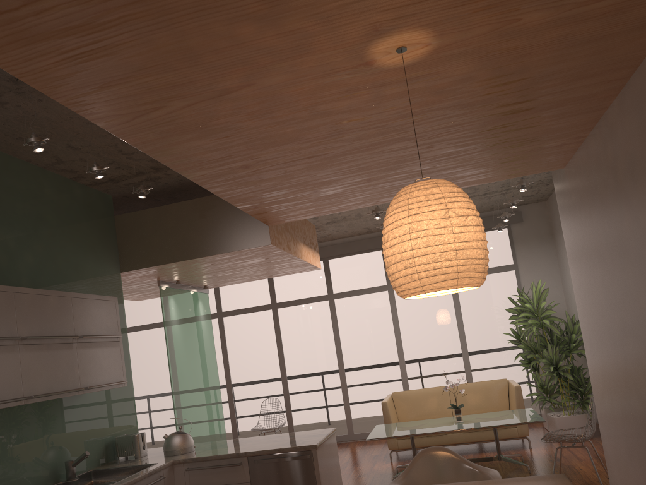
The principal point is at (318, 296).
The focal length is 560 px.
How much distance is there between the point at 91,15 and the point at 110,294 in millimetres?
3737

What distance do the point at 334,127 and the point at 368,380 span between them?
21.9 feet

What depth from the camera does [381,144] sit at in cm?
343

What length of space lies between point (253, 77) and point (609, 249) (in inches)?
107

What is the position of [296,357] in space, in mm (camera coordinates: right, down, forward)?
(-381, 1049, 9568)

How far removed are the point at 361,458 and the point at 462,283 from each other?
6.20m

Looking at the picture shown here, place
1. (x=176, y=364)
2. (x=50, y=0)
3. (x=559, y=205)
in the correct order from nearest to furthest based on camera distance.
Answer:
(x=50, y=0), (x=559, y=205), (x=176, y=364)

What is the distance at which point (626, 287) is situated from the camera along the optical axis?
11.7ft

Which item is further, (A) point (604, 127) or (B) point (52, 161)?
(B) point (52, 161)

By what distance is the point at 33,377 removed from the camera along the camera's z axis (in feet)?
11.7

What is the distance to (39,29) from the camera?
6.09ft

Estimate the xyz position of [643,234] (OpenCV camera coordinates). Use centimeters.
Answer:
(183, -35, 313)

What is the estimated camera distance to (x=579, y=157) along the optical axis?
13.5ft

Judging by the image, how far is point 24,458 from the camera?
12.8 feet

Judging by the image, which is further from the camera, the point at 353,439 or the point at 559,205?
the point at 353,439

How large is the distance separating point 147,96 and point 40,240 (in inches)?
98.9

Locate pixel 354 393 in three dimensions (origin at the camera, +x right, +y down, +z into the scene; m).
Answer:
(0.60, 1.62, 9.31)

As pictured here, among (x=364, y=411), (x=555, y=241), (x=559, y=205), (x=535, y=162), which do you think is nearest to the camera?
(x=535, y=162)

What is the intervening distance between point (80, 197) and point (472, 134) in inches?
137

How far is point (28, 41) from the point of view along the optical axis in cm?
191

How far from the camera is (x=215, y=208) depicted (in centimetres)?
529

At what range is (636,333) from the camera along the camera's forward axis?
3524mm
